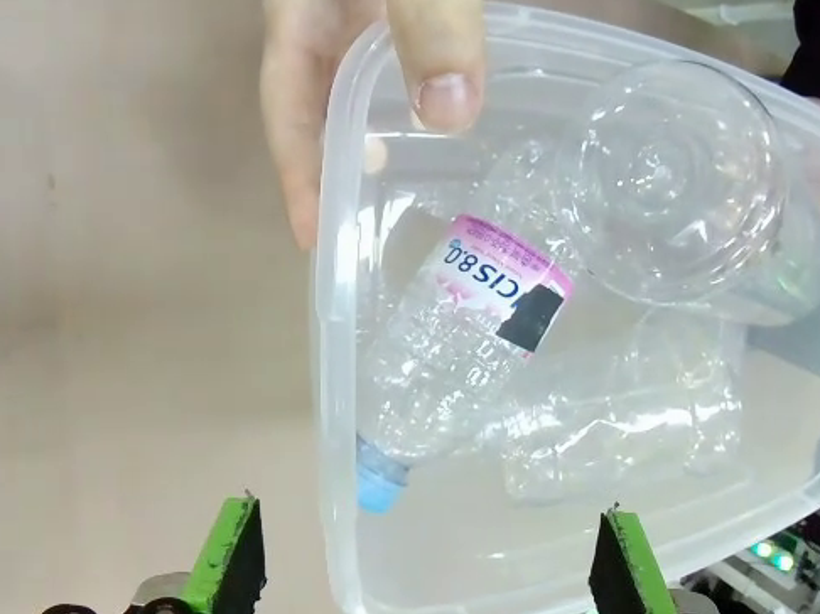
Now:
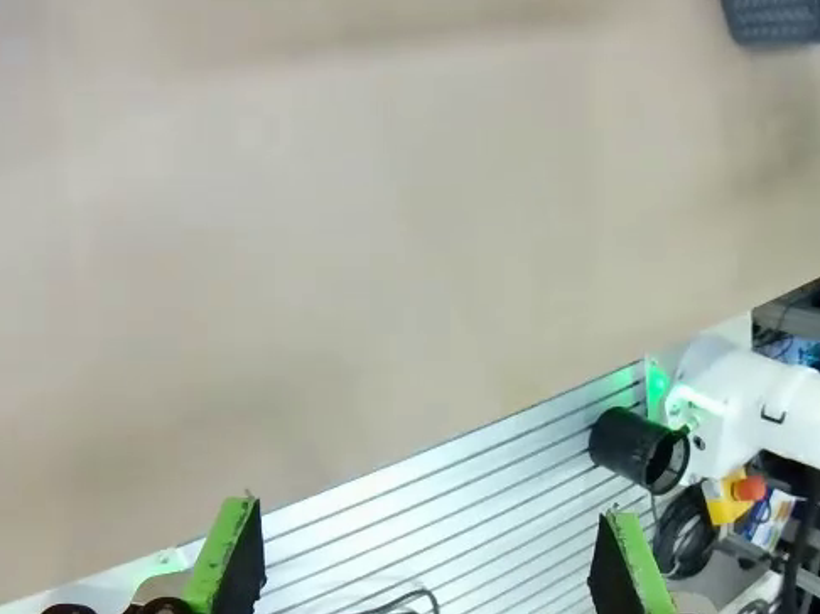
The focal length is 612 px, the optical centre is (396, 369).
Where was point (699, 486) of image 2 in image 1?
out of view
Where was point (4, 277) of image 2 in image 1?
[18, 538]
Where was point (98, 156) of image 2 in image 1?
[109, 460]
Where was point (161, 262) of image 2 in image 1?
[156, 550]
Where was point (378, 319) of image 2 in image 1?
[334, 602]
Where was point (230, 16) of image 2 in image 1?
[248, 344]
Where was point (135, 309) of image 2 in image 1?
[130, 579]
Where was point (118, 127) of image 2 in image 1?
[129, 438]
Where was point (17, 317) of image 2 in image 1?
[28, 568]
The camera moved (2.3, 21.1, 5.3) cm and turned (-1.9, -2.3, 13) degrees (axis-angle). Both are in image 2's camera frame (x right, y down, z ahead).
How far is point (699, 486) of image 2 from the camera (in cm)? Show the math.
Same point in image 1: out of view, so can't triangulate
Depth by eye ≈ 83.9 cm
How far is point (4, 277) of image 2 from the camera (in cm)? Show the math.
Same point in image 1: (18, 538)
Lens distortion: too large to triangulate
Depth by eye ≈ 31.1 cm
